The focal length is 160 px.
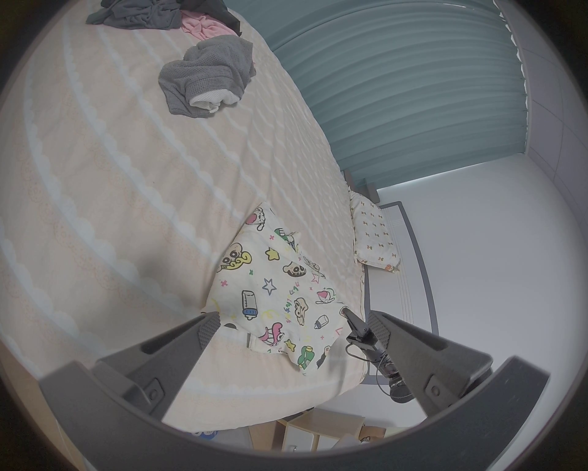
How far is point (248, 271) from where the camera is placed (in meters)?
0.19

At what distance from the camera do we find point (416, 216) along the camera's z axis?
46.48 inches

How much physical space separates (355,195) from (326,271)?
0.99 metres

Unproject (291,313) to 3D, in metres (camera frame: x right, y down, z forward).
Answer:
(-0.002, 0.119, 0.230)

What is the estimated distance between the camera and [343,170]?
160.8 cm

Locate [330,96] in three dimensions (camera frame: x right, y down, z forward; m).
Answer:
(0.312, -1.142, 1.025)

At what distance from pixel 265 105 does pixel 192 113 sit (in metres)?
0.30

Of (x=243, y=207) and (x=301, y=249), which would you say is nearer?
(x=243, y=207)

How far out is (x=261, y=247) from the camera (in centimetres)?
21.8

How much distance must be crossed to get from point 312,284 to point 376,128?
154.4 cm

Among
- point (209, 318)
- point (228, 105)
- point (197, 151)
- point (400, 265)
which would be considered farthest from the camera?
point (400, 265)

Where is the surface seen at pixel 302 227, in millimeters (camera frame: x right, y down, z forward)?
(25, -21, 419)

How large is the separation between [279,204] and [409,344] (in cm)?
32.9

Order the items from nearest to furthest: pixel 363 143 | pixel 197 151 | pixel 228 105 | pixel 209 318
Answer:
1. pixel 209 318
2. pixel 197 151
3. pixel 228 105
4. pixel 363 143

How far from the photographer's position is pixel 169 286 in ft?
0.44

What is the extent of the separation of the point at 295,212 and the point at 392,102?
1.43 m

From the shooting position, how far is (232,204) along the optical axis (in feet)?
0.78

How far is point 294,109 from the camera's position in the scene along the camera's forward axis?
647 mm

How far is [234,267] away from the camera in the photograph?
0.18 meters

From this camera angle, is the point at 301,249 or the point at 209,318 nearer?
the point at 209,318

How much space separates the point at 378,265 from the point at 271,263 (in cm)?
101.4

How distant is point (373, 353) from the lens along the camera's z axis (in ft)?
0.90

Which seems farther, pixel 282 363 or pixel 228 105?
pixel 228 105
